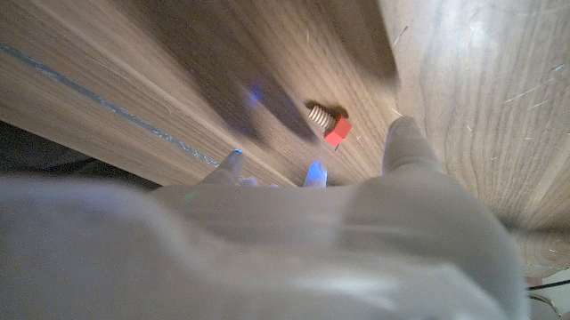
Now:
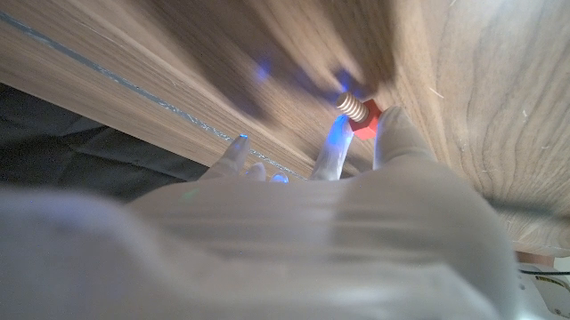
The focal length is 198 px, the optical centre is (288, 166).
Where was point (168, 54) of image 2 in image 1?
[169, 85]
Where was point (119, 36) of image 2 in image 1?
[125, 70]
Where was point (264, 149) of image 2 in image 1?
[253, 175]
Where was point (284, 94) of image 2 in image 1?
[271, 118]
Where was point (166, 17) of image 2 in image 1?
[171, 53]
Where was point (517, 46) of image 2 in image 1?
[448, 74]
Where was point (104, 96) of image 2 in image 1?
[98, 126]
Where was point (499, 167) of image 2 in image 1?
[463, 180]
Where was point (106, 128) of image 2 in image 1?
[91, 161]
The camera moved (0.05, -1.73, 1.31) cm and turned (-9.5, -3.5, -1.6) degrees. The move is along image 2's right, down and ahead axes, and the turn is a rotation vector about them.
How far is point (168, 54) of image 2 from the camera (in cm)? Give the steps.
Match in image 1: (169, 85)
Lens distortion: small, but non-square pixels can throw off triangulation
Depth ≈ 15.5 cm
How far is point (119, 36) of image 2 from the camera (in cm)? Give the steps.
Match in image 1: (125, 70)
Lens distortion: small, but non-square pixels can throw off triangulation
Depth ≈ 14.9 cm
